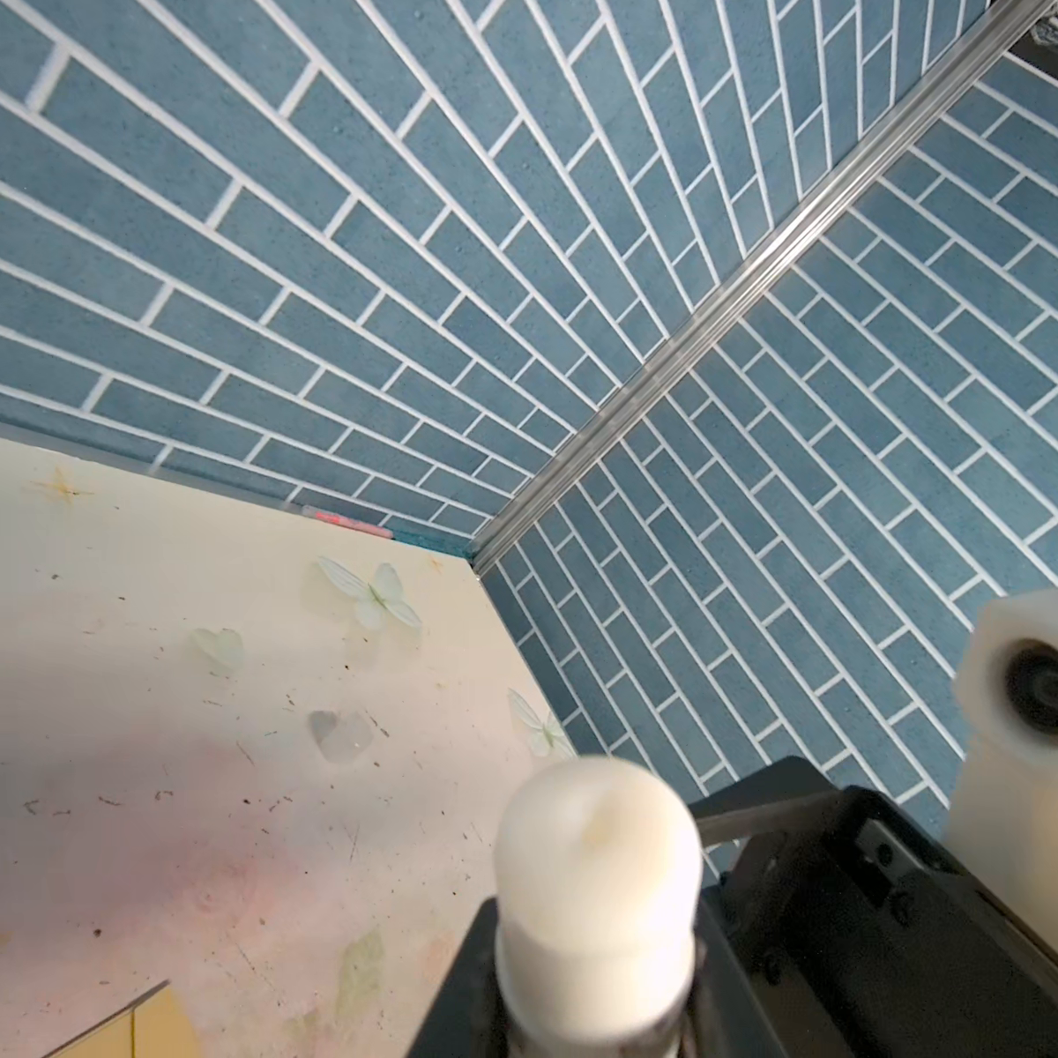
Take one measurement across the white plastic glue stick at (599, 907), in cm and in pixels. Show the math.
Physical size ≈ 2.2 cm
Edge pixels: (498, 907), (695, 907)
Size in pixels = 695 - 498 = 197 px
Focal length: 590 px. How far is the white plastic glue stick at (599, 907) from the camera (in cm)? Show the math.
Depth = focal length * physical size / size in pixels = 590 * 2.2 / 197 = 6.6 cm
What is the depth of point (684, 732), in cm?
71.5
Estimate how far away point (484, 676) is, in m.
0.65
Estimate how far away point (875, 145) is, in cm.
66.7
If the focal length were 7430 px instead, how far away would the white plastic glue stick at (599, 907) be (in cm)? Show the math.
Depth = focal length * physical size / size in pixels = 7430 * 2.2 / 197 = 83.0 cm
